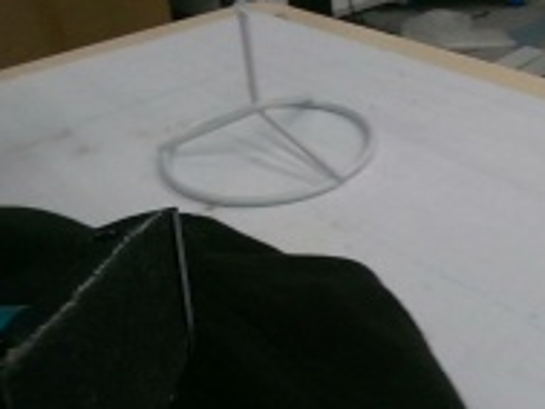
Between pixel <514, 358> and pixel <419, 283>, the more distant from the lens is pixel <419, 283>.
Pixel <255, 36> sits 62.3 cm from the camera.
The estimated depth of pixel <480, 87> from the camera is 46.2 cm.
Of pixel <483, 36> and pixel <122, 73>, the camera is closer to pixel <122, 73>.
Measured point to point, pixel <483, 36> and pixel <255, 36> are 199.4 cm apart.
